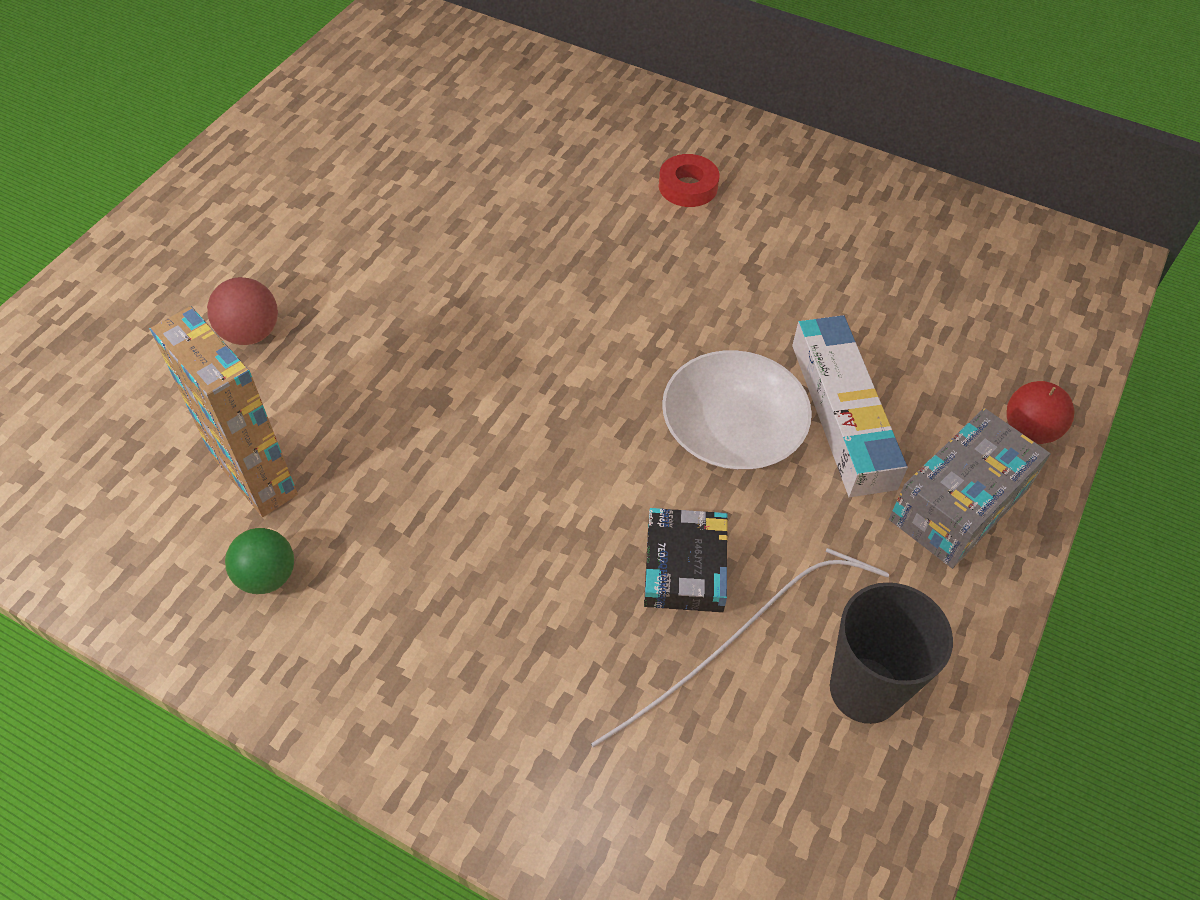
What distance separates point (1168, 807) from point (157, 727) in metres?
1.423

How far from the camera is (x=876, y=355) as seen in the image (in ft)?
3.663

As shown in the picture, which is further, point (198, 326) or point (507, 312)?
point (507, 312)

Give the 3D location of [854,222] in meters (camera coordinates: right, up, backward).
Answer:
(0.286, 0.256, -1.228)

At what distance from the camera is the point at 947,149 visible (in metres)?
1.254

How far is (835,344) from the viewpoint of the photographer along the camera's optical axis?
1.072 m

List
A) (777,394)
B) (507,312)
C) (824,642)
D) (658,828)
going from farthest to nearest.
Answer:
1. (507,312)
2. (777,394)
3. (824,642)
4. (658,828)

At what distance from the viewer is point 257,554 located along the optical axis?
2.985ft

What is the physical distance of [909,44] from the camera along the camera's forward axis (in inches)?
98.79

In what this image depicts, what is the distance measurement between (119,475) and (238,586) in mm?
195

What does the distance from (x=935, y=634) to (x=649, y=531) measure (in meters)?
0.255

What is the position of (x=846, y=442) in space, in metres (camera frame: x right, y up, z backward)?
(0.227, 0.007, -1.004)

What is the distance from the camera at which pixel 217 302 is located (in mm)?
1062

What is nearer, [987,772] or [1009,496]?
[987,772]

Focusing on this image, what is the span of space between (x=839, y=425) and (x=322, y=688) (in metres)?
0.515

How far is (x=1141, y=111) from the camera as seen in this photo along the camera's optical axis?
2.384 m

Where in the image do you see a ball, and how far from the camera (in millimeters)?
[242,311], 1060 millimeters

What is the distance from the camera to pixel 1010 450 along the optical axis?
3.200 ft
